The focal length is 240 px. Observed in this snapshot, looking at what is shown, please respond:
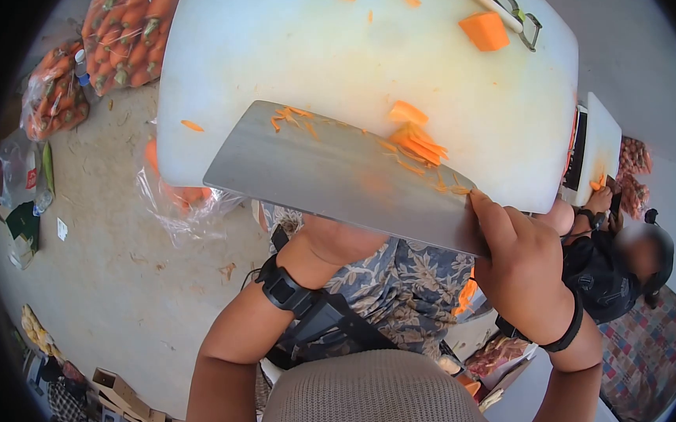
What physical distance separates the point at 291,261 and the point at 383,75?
0.196m

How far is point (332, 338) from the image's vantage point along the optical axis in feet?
0.975

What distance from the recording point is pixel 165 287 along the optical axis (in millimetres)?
648

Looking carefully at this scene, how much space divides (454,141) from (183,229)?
18.29 inches

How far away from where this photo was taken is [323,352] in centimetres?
29.2

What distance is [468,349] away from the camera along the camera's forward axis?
1.220 metres

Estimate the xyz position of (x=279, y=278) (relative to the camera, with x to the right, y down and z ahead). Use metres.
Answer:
(-0.059, 0.067, 0.230)

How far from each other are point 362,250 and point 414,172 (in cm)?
7.0

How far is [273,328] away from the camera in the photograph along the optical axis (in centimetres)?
24.3

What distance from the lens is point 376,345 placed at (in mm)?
288

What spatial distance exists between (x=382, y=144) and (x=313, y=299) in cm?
16.8

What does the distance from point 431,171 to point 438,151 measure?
0.025 metres

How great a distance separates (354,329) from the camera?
295 mm

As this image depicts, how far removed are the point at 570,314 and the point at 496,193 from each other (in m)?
0.180

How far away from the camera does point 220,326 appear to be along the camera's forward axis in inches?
9.22

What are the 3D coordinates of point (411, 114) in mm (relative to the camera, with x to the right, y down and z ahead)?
(65, -89, 200)

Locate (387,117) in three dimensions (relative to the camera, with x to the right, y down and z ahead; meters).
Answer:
(0.043, -0.083, 0.200)

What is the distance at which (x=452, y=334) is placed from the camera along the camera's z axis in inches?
44.57
